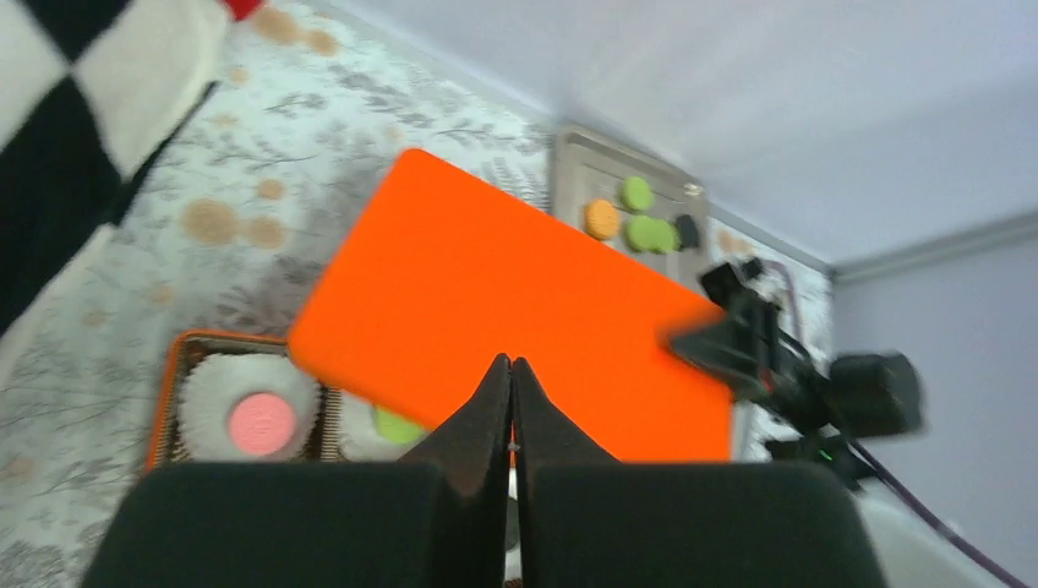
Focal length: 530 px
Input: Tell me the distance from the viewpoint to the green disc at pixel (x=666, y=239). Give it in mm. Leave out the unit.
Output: 677
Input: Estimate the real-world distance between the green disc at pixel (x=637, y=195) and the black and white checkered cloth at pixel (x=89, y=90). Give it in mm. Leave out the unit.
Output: 544
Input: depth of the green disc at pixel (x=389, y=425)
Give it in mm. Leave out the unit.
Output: 431
